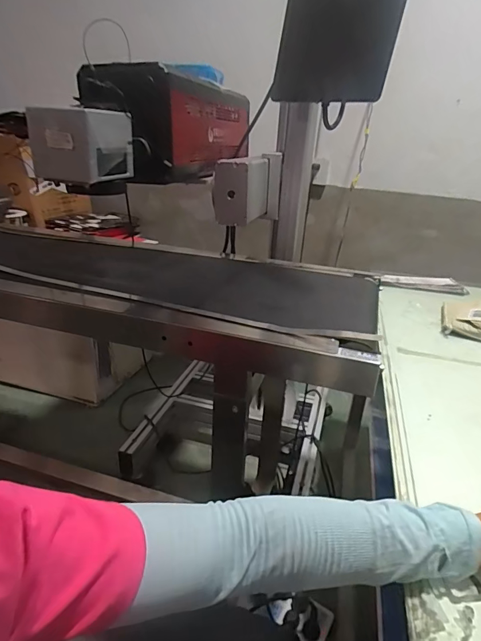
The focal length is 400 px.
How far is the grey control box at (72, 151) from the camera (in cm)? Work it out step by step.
Endpoints: (29, 146), (132, 146)
Real size: about 15.1 cm
Apparent size = 132 - 29 = 103 px
Distance = focal length * real size / apparent size = 400 * 15.1 / 103 = 58.6 cm
